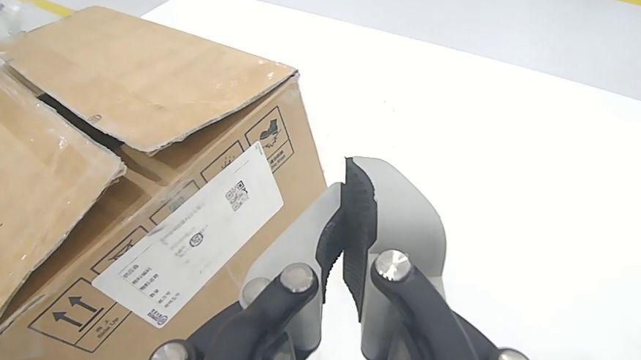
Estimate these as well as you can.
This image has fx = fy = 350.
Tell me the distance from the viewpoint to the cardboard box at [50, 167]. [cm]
19.9cm
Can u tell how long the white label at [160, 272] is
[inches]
5.0in
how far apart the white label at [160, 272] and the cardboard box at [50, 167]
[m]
0.088m
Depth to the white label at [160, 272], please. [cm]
22.3cm
